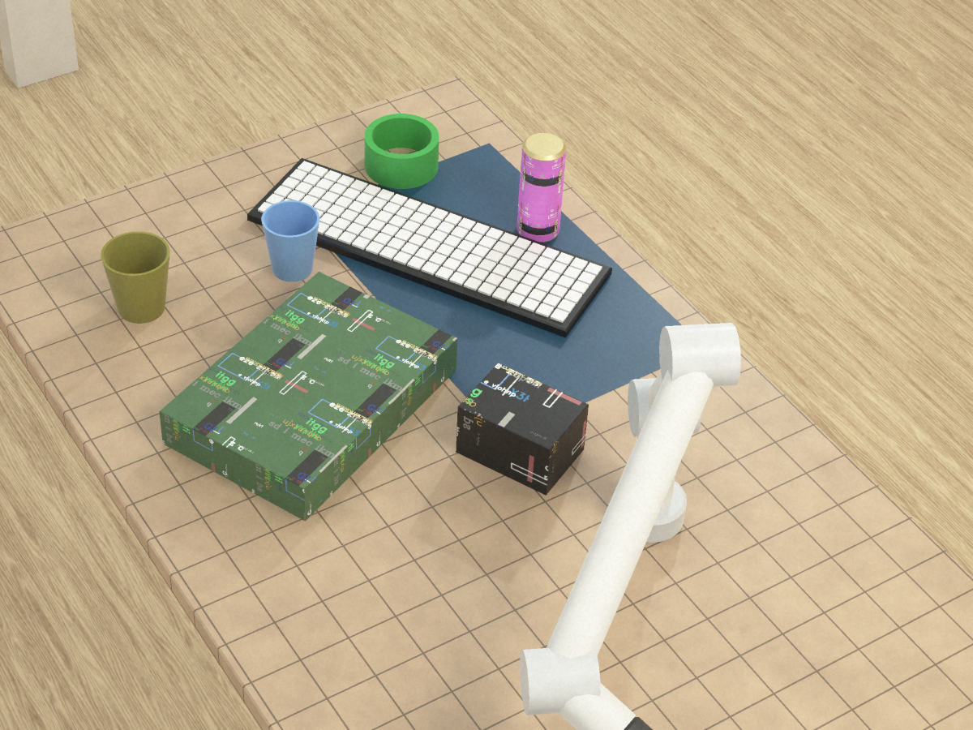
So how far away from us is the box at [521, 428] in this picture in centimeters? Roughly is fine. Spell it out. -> Two hundred five centimetres.
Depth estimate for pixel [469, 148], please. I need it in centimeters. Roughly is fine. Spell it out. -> Two hundred fifty-one centimetres.
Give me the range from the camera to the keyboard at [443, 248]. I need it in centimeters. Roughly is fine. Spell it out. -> Two hundred thirty-four centimetres.
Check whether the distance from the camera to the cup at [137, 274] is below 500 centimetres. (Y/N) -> Y.
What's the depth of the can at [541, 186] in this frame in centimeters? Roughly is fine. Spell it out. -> Two hundred thirty-two centimetres.
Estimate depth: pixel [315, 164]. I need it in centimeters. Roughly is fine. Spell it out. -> Two hundred forty-five centimetres.
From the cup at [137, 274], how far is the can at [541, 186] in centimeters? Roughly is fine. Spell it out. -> Forty-nine centimetres.
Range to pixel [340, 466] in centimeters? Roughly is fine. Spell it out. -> Two hundred five centimetres.
